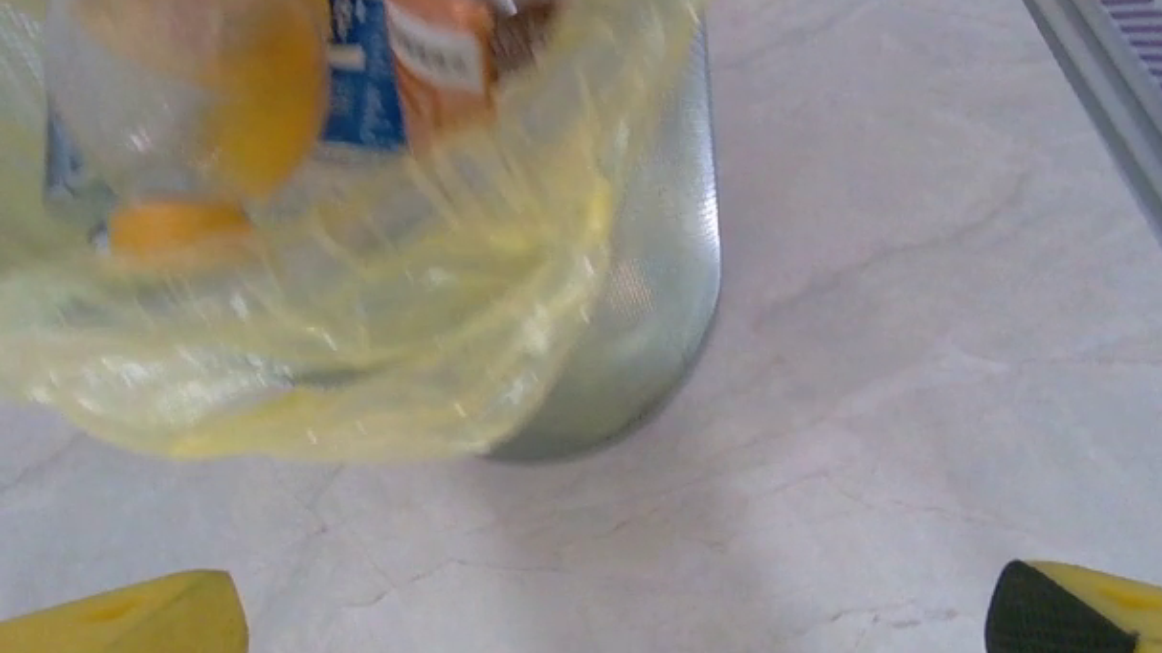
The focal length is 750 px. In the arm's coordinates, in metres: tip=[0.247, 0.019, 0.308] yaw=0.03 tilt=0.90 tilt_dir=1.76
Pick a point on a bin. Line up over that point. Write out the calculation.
Bin: pixel (651, 299)
Spot straight below the gripper: (742, 647)
Offset right in the picture ~ -0.019 m
Offset up in the picture ~ 0.129 m
Picture right, in the arm's axes = (cos(yaw), sin(yaw)) = (cos(0.03), sin(0.03)) = (1.000, 0.030)
Picture up, in the arm's axes = (-sin(yaw), cos(yaw)) = (-0.030, 1.000)
Move = offset right * picture right + offset up * picture up = -0.019 * (1.000, 0.030) + 0.129 * (-0.030, 1.000) = (-0.023, 0.128) m
Target = tip + move = (0.247, 0.019) + (-0.023, 0.128) = (0.224, 0.147) m
Length of the move = sqrt((-0.023)**2 + 0.128**2) = 0.130 m
Lined up to begin with (within 0.02 m)? 0.130 >= 0.02, so no
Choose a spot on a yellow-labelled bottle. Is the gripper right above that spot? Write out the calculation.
Yellow-labelled bottle: pixel (186, 43)
Spot straight below the gripper: (742, 647)
Offset right in the picture ~ -0.100 m
Offset up in the picture ~ 0.125 m
Picture right, in the arm's axes = (cos(yaw), sin(yaw)) = (cos(0.03), sin(0.03)) = (1.000, 0.030)
Picture up, in the arm's axes = (-sin(yaw), cos(yaw)) = (-0.030, 1.000)
Move = offset right * picture right + offset up * picture up = -0.100 * (1.000, 0.030) + 0.125 * (-0.030, 1.000) = (-0.104, 0.122) m
Target = tip + move = (0.247, 0.019) + (-0.104, 0.122) = (0.143, 0.141) m
Length of the move = sqrt((-0.104)**2 + 0.122**2) = 0.160 m
Lined up (within 0.02 m)? 0.160 >= 0.02, so no
